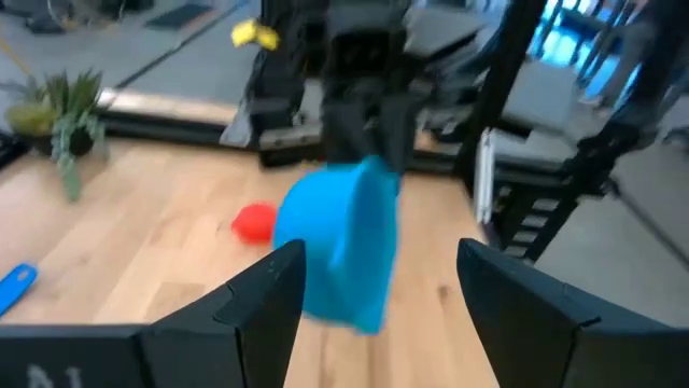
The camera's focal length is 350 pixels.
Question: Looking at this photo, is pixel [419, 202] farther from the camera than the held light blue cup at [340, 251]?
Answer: Yes.

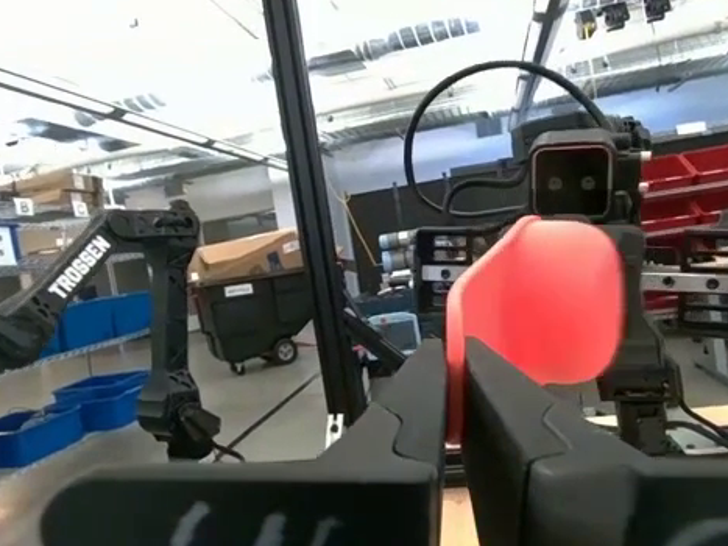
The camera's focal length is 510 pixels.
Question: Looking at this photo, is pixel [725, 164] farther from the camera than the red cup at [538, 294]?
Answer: Yes.

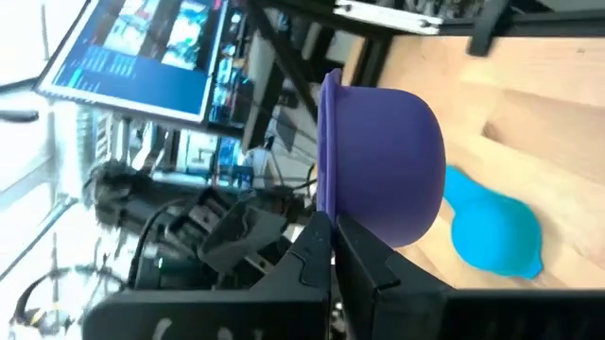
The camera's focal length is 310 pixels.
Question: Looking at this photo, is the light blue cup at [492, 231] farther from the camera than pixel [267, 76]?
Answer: No.

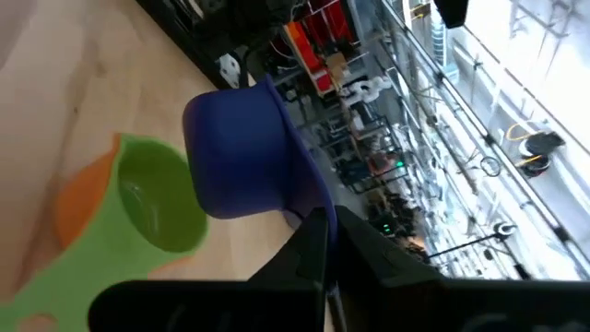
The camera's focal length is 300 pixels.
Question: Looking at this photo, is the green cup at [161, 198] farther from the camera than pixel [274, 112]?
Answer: Yes.

